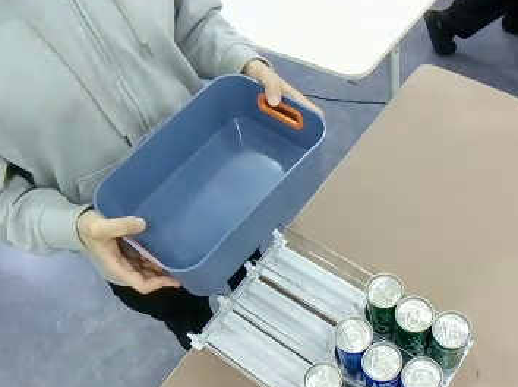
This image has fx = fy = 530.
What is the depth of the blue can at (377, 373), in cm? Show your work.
Real size ≈ 4.6 cm
Edges: (363, 373), (400, 373)
Size in the image = 400 − 363 = 37 px
Distance = focal length × real size / size in the image = 530 × 4.6 / 37 = 65.9 cm
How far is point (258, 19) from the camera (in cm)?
124.6
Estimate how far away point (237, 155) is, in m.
0.771
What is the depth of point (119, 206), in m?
0.691
